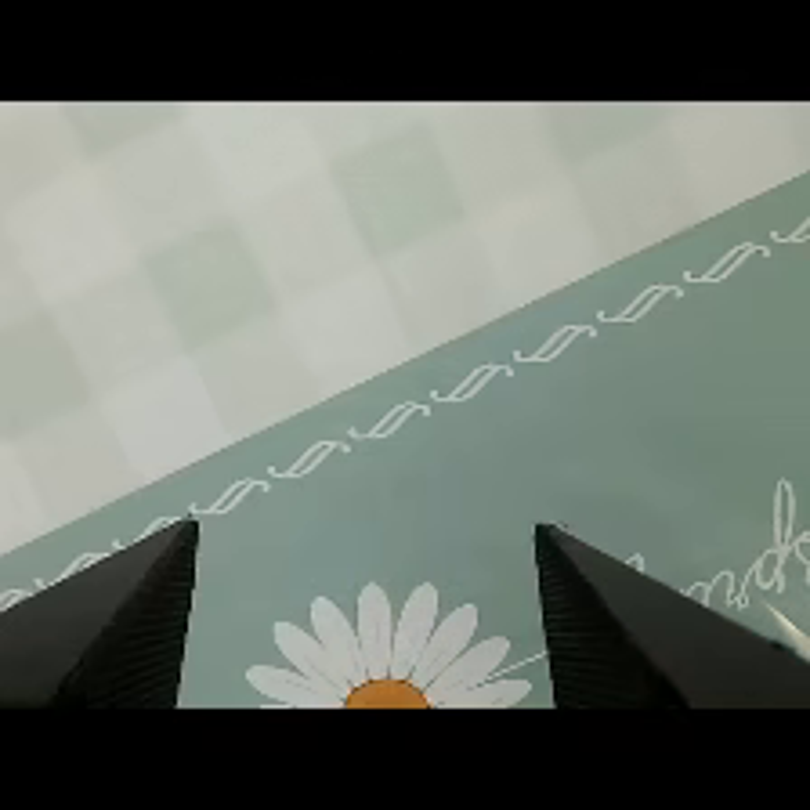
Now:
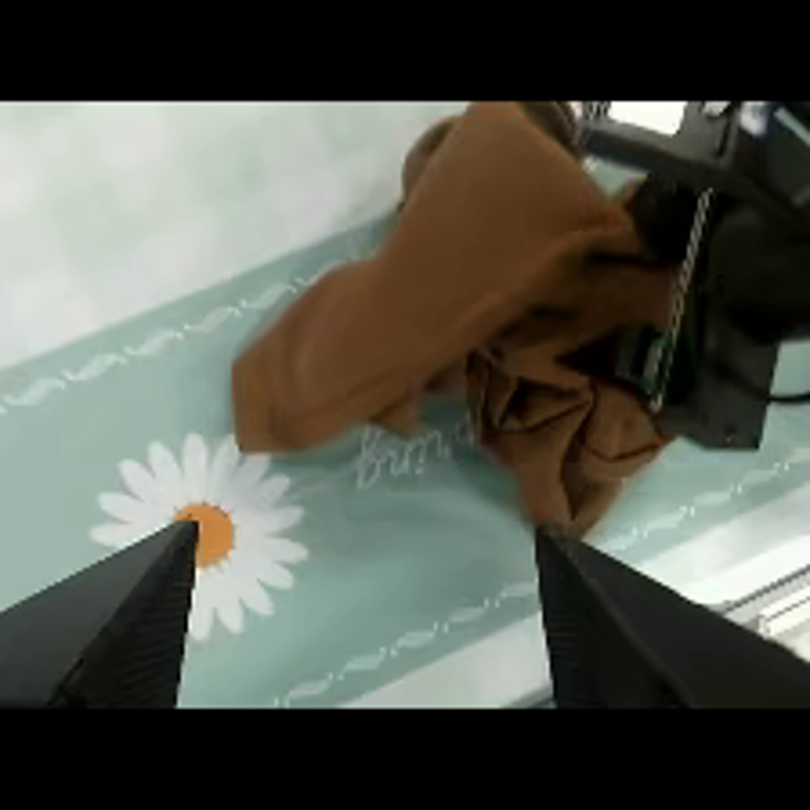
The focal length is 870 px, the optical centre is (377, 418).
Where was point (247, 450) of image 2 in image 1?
[448, 603]
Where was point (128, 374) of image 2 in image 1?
[277, 504]
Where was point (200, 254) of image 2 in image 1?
[371, 329]
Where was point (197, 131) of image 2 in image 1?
[359, 146]
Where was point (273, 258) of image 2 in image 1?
[476, 327]
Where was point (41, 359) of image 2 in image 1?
[160, 489]
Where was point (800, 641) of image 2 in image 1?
out of view
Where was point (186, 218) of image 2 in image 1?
[348, 277]
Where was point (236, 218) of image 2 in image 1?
[421, 272]
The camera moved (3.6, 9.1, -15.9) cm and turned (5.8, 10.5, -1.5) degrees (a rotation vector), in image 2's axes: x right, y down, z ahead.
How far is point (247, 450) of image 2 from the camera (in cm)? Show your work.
In image 1: (448, 603)
Lens distortion: small
Without the rotation = (448, 603) rotated by (-5.8, -10.5, 1.5) degrees = (282, 698)
Shift in y = 698 - 450 = 248 px
Pixels from centre = 698 - 418 = 280 px
Depth = (focal length * move down - pixels from centre * move ahead) / shift = (870 * 9.1 - 280 * (-15.9)) / 248 = (7917 - (-4452)) / 248 = 12369 / 248 = 49.9 cm
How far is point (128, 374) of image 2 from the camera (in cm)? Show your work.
In image 1: (277, 504)
Lens distortion: small
Without the rotation = (277, 504) rotated by (-5.8, -10.5, 1.5) degrees = (103, 595)
Shift in y = 595 - 374 = 221 px
Pixels from centre = 595 - 418 = 177 px
Depth = (focal length * move down - pixels from centre * move ahead) / shift = (870 * 9.1 - 177 * (-15.9)) / 221 = (7917 - (-2814.3)) / 221 = 10731.3 / 221 = 48.6 cm
